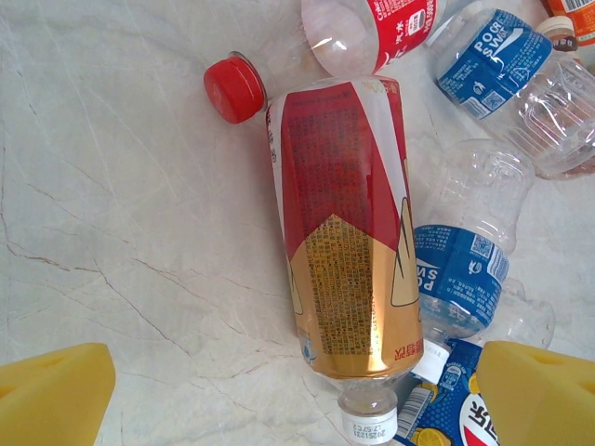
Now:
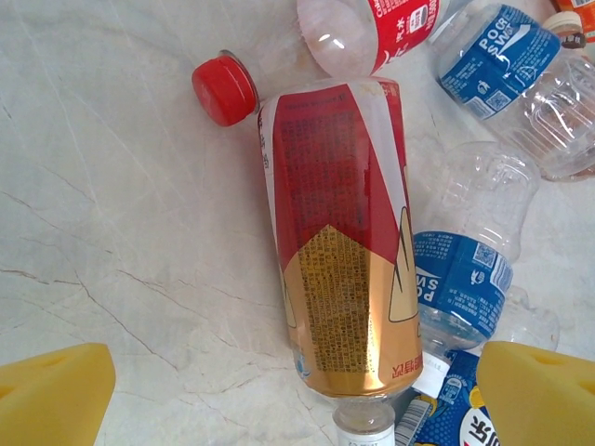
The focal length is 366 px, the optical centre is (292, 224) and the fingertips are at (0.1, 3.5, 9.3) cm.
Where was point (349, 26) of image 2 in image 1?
[351, 28]
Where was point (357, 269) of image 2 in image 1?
[361, 256]
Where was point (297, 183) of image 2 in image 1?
[303, 175]
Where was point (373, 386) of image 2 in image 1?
[376, 368]
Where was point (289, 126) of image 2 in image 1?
[296, 122]
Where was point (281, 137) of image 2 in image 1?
[288, 132]
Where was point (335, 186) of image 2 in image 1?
[339, 177]
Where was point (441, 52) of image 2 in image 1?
[438, 54]
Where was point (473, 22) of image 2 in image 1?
[469, 26]
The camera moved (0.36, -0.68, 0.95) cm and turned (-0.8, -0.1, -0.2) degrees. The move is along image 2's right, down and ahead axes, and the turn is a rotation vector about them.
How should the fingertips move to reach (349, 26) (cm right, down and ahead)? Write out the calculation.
In image 1: (351, 28)
Lens distortion: small
Corrected for the turn = (351, 28) rotated by (0.8, 0.1, 0.2) degrees = (353, 22)
Parallax in x = 353 − 349 = 4 px, too small to triangulate
Estimated depth ≈ 17.2 cm
Right of the camera = (x − centre x) × depth / focal length = (349 − 292) × 17.2 / 366 = 2.7 cm
Down from the camera = (y − centre y) × depth / focal length = (26 − 224) × 17.2 / 366 = -9.3 cm
From the fingertips = (right, down, depth) − fingertips = (2.7, -9.3, 17.2) − (0.1, 3.5, 9.3) = (2.6, -12.8, 7.9) cm
Would closing now pinch that exact spot? no
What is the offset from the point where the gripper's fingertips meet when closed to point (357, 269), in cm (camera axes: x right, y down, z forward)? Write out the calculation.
In image 1: (361, 256)
Lens distortion: small
Corrected for the turn = (361, 256) rotated by (0.8, 0.1, 0.2) degrees = (361, 251)
Parallax in y = 251 − 269 = -18 px
Pixels from centre = 251 − 224 = 27 px
Depth = (focal length × move down − pixels from centre × move ahead) / parallax = (366 × (-0.68) − 27 × 0.95) / (-18) = (-248.88 − 25.65) / (-18) = -274.53 / (-18) = 15.3 cm
Right of the camera = (x − centre x) × depth / focal length = (357 − 292) × 15.3 / 366 = 2.7 cm
Down from the camera = (y − centre y) × depth / focal length = (269 − 224) × 15.3 / 366 = 1.9 cm
From the fingertips = (right, down, depth) − fingertips = (2.7, 1.9, 15.3) − (0.1, 3.5, 9.3) = (2.6, -1.6, 6.0) cm
Would closing now pinch that exact spot? no
